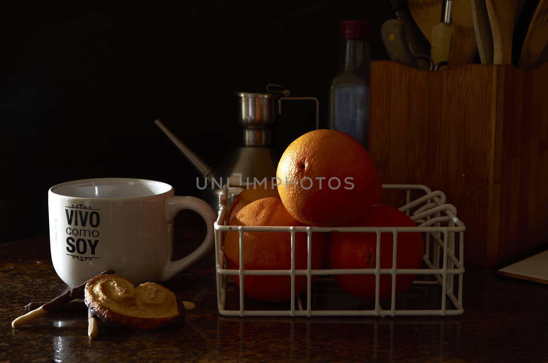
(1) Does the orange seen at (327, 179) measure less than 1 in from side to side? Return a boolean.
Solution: False
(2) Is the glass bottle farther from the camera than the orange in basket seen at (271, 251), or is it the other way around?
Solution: The glass bottle, by depth.
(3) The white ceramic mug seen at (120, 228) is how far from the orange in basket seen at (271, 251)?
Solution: Around 4.9 in, point to point.
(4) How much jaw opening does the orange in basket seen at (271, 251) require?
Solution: Looks like 3.2 in.
